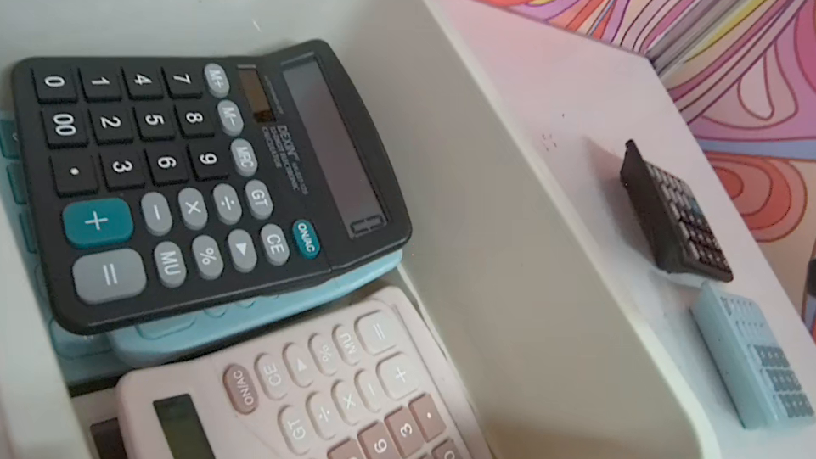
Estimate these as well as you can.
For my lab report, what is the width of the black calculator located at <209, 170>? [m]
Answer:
Approximately 0.151 metres.
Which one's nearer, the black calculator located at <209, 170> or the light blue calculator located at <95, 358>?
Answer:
The closer one is the light blue calculator.
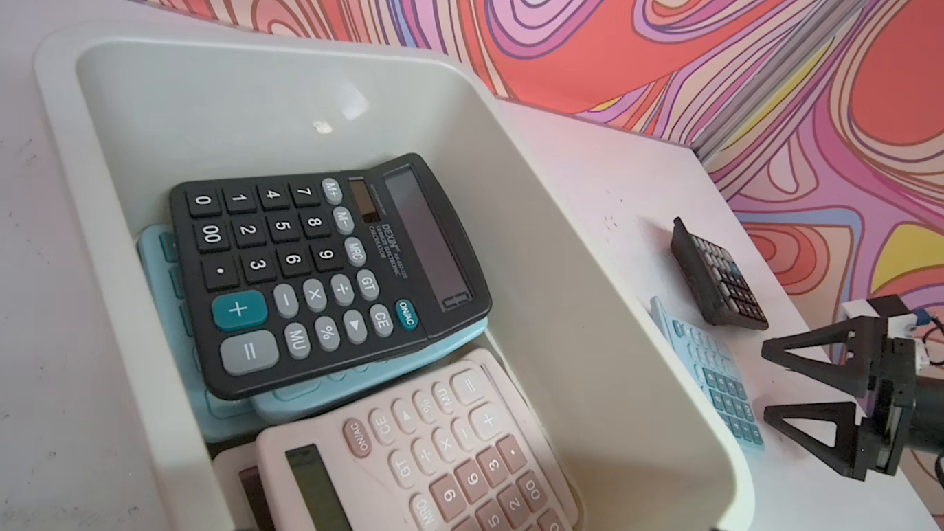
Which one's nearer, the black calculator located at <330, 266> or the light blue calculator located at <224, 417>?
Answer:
The closer one is the light blue calculator.
